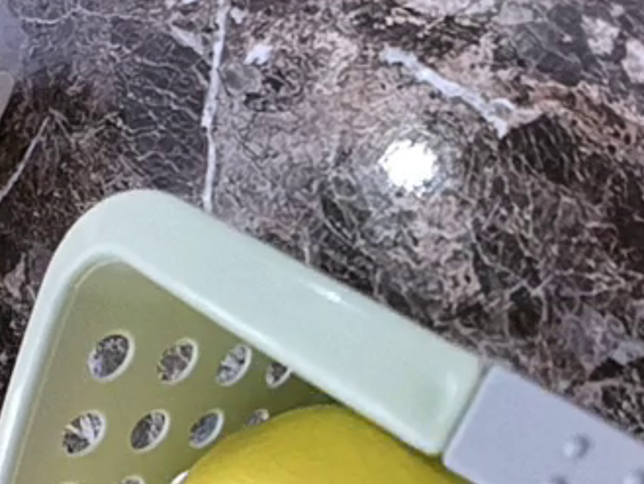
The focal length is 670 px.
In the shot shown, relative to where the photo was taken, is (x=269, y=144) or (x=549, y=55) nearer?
(x=549, y=55)

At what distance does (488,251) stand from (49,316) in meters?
0.095

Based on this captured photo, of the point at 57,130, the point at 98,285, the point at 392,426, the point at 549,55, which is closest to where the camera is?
the point at 392,426

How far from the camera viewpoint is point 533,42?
150 mm

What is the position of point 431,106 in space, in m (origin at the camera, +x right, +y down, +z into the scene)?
(0.026, -0.033, 0.161)

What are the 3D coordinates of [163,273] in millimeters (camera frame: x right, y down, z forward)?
(-20, 4, 84)

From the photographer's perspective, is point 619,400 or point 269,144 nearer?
point 619,400

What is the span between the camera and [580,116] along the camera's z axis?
0.142 metres

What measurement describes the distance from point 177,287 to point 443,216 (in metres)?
0.086

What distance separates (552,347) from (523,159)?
0.141 ft

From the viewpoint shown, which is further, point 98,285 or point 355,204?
point 355,204

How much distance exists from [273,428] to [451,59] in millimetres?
101

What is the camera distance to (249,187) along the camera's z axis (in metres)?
0.185

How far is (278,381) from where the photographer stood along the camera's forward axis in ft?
0.459

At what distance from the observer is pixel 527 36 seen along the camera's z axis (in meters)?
0.151

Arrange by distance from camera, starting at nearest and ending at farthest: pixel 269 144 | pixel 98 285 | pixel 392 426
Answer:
pixel 392 426, pixel 98 285, pixel 269 144

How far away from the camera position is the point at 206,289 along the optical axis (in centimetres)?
8.0

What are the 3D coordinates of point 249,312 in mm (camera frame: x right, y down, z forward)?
(-8, 8, 76)

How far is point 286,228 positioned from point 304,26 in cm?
5.9

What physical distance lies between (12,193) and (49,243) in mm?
37

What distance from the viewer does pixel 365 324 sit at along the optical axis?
0.222 feet

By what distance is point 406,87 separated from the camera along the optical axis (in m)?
0.165

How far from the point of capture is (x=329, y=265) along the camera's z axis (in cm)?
16.7
